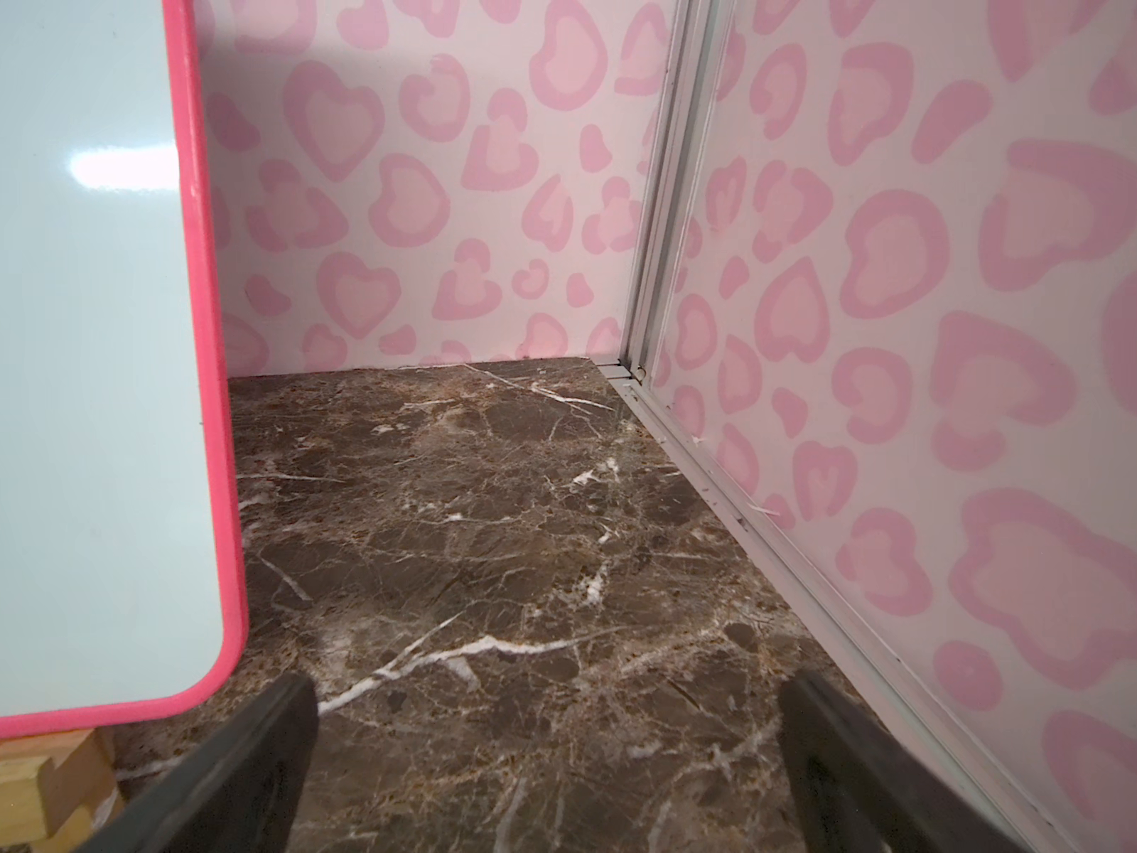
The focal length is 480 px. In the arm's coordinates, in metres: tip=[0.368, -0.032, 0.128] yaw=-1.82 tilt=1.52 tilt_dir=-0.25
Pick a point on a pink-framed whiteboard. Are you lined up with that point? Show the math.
Pink-framed whiteboard: at (34, 369)
Where the gripper would land if lowered straight down: below the picture
Gap right in the picture: about -0.142 m
Gap up in the picture: about 0.063 m
Picture right, in the arm's axes = (cos(yaw), sin(yaw)) = (cos(-1.82), sin(-1.82)) = (-0.247, -0.969)
Picture up, in the arm's axes = (-sin(yaw), cos(yaw)) = (0.969, -0.247)
Move = gap right * picture right + gap up * picture up = -0.142 * (-0.247, -0.969) + 0.063 * (0.969, -0.247) = (0.096, 0.122) m
Goal = tip + move = (0.368, -0.032) + (0.096, 0.122) = (0.464, 0.090) m
Length of the move = sqrt(0.096^2 + 0.122^2) = 0.155 m
Lined up (within 0.02 m)? 0.155 >= 0.02, so no
